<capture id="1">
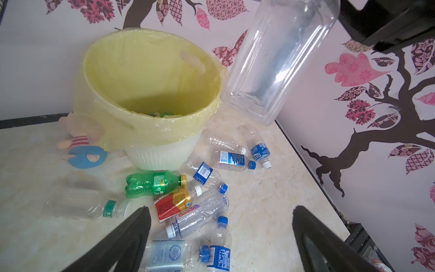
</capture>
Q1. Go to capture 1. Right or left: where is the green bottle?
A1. left

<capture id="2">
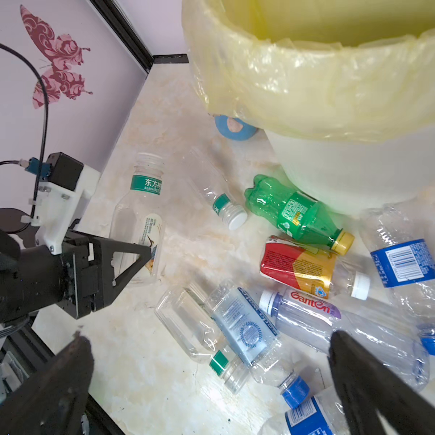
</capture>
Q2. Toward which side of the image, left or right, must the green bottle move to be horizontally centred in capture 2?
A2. left

